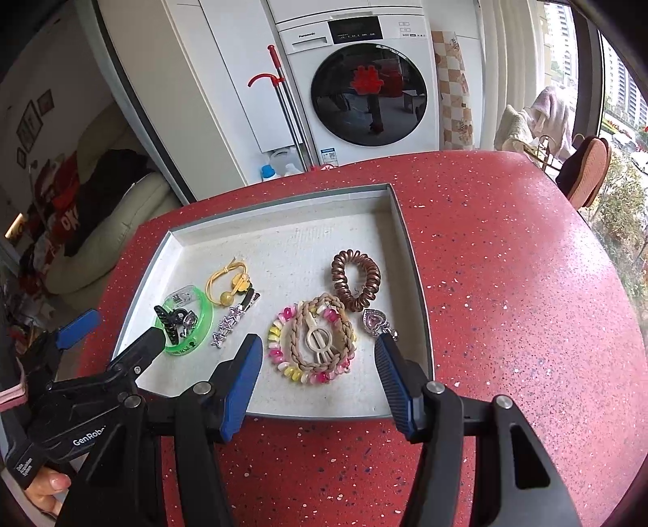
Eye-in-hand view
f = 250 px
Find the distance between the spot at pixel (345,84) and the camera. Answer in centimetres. 78.8 cm
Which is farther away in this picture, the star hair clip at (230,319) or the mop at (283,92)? The mop
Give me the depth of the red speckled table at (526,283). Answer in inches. 6.6 in
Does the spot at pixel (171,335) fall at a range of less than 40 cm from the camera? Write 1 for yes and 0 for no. 1
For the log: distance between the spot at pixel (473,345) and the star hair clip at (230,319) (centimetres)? 20.5 cm
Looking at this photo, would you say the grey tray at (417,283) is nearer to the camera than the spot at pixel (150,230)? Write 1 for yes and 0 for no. 1
